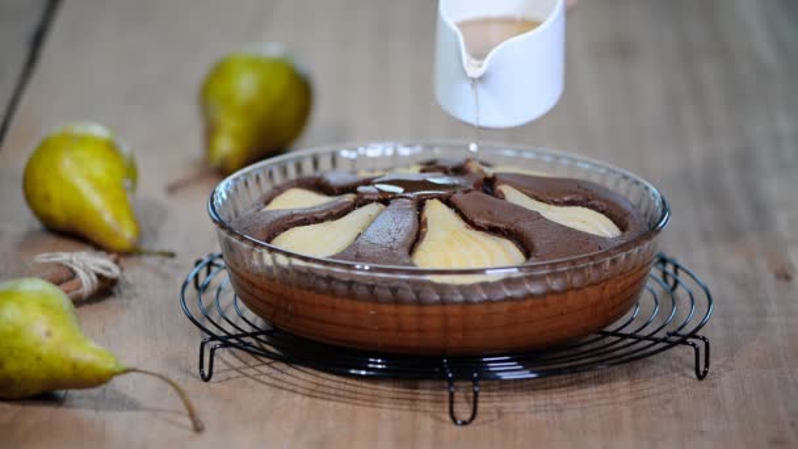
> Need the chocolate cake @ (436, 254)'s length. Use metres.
0.234 metres
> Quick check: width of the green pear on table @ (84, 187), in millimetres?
75 millimetres
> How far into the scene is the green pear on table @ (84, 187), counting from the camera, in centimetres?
109.1 centimetres
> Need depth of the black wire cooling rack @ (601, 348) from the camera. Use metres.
0.914 metres
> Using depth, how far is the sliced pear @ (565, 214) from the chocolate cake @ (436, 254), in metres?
0.099 metres
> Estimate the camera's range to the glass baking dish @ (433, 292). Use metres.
0.861 metres
